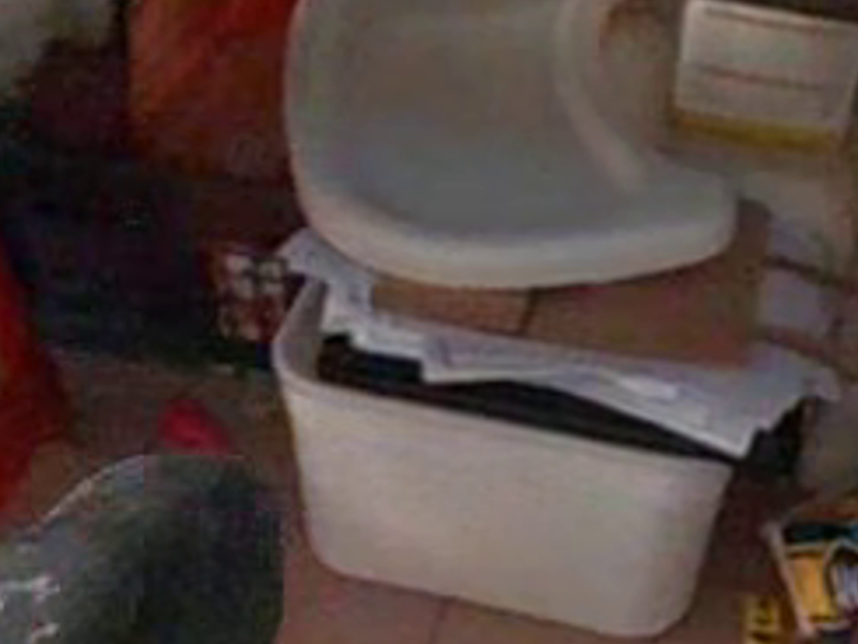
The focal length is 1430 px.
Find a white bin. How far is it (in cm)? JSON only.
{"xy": [534, 523], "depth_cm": 94.7}
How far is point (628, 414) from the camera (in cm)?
87.9
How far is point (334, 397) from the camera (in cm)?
89.8
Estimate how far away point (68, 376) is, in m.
1.159
